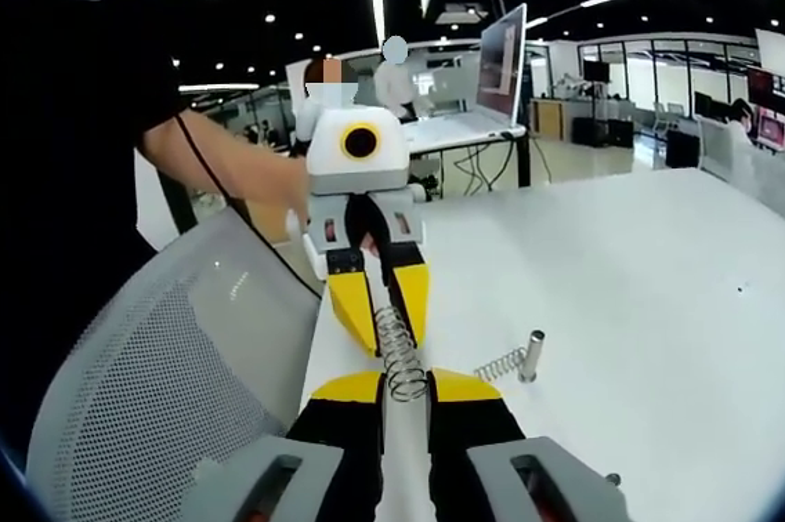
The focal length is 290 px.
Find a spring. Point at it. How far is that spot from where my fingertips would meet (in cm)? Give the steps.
Where the fingertips would meet: pixel (406, 378), depth: about 12.5 cm
Spring: pixel (404, 373), depth: about 12.2 cm
Ahead = object depth - fingertip depth = 12.2 - 12.5 = -0.3 cm
Right of the fingertips: about -0.1 cm
Down from the fingertips: about -0.4 cm
Distance = sqrt(ahead^2 + right^2 + down^2) = sqrt((-0.3)^2 + (-0.1)^2 + (-0.4)^2) = 0.5 cm
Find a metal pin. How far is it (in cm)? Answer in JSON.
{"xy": [536, 340], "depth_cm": 19.4}
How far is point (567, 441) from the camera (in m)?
0.159
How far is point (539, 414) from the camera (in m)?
0.188
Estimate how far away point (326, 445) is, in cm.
5.8
